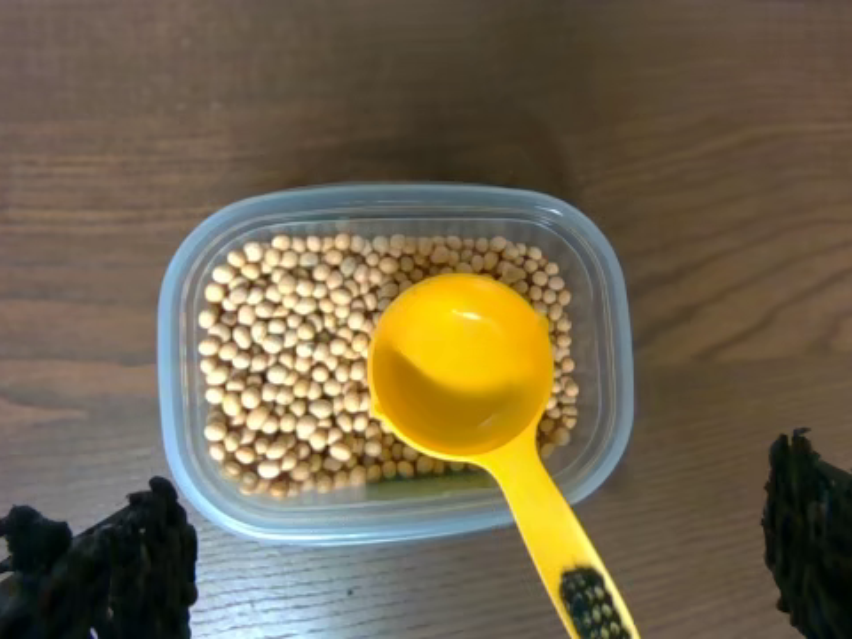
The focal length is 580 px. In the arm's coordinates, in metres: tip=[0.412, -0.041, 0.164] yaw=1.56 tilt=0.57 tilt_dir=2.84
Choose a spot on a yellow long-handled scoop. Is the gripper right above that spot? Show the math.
Yellow long-handled scoop: at (460, 362)
Spot straight below the gripper: (398, 443)
Offset right in the picture ≈ 0.021 m
Offset up in the picture ≈ 0.030 m
Picture right, in the arm's axes = (cos(yaw), sin(yaw)) = (cos(1.56), sin(1.56)) = (0.011, 1.000)
Picture up, in the arm's axes = (-sin(yaw), cos(yaw)) = (-1.000, 0.011)
Move = offset right · picture right + offset up · picture up = 0.021 · (0.011, 1.000) + 0.030 · (-1.000, 0.011) = (-0.030, 0.021) m
New position = tip + move = (0.412, -0.041) + (-0.030, 0.021) = (0.382, -0.020) m
Distance to move = √((-0.030)² + 0.021²) = 0.037 m
Lined up (within 0.02 m)? 0.037 ≥ 0.02, so no
